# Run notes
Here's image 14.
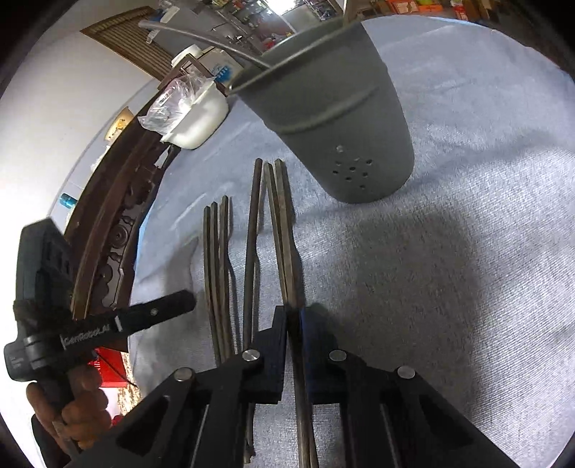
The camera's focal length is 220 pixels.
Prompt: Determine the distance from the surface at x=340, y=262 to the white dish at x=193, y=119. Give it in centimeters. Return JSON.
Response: {"estimate_cm": 41.5}

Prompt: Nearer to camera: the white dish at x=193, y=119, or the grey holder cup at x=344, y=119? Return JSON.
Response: {"estimate": "grey holder cup"}

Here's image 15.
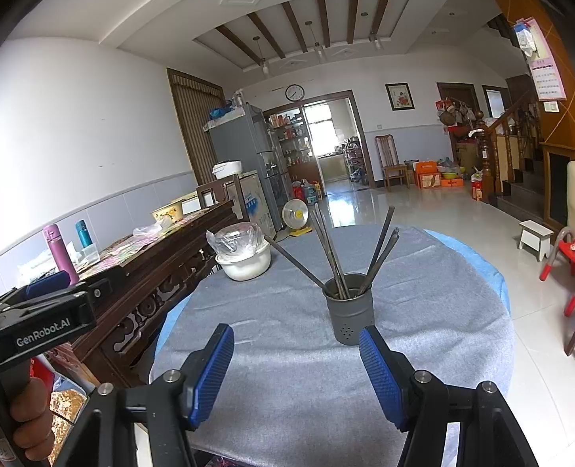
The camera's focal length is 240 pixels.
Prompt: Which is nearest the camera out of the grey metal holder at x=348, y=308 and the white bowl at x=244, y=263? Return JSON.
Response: {"estimate": "grey metal holder"}

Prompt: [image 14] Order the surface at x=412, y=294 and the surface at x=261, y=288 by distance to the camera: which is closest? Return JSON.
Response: {"estimate": "surface at x=412, y=294"}

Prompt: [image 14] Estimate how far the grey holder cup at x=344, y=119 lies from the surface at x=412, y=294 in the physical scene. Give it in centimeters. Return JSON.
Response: {"estimate_cm": 8.5}

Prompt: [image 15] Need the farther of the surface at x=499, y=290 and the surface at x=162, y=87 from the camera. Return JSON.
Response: {"estimate": "surface at x=162, y=87"}

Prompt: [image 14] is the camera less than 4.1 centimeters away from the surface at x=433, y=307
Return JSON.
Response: {"estimate": false}

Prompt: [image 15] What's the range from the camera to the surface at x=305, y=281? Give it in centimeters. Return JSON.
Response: {"estimate_cm": 62.8}

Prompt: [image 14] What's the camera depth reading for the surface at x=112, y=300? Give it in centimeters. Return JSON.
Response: {"estimate_cm": 38.2}

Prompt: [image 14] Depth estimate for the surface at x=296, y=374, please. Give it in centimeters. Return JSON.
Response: {"estimate_cm": 11.1}

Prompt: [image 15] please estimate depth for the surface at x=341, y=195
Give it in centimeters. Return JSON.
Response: {"estimate_cm": 453.8}

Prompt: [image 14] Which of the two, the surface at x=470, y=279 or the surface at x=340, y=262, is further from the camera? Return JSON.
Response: {"estimate": "surface at x=340, y=262"}

